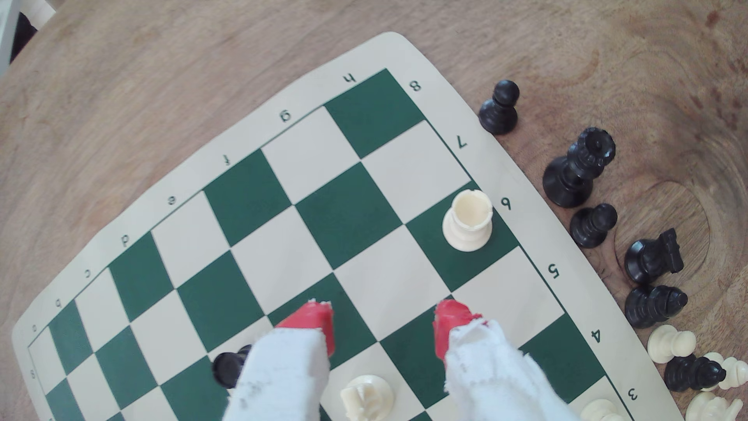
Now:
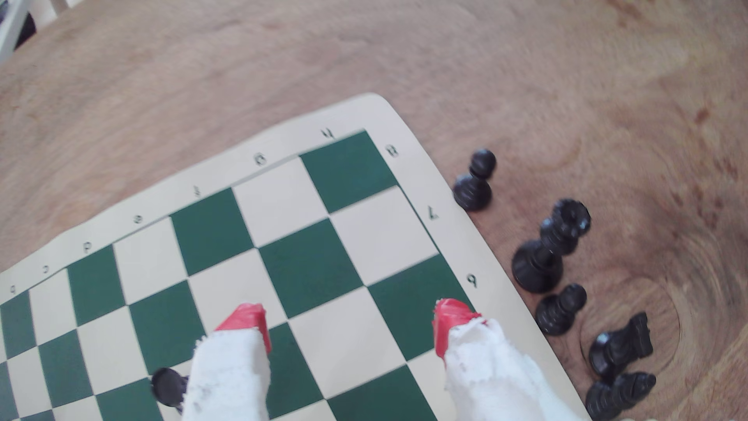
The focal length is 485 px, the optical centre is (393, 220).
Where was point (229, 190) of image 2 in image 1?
[259, 151]
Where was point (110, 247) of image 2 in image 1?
[148, 234]
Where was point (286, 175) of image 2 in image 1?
[313, 127]
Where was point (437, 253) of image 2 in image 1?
[470, 180]
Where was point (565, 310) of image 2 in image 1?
[597, 229]
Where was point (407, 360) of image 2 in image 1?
[451, 291]
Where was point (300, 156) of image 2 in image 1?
[324, 105]
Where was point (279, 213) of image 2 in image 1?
[310, 166]
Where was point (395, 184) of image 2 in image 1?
[422, 118]
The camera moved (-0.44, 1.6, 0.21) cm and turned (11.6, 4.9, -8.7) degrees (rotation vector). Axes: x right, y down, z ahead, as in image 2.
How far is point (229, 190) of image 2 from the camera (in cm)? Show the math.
Match in image 1: (259, 151)
Lens distortion: too large to triangulate
Depth by eye ~ 22.7 cm
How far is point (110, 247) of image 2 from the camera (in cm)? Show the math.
Match in image 1: (148, 234)
Lens distortion: too large to triangulate
Depth by eye ~ 21.0 cm
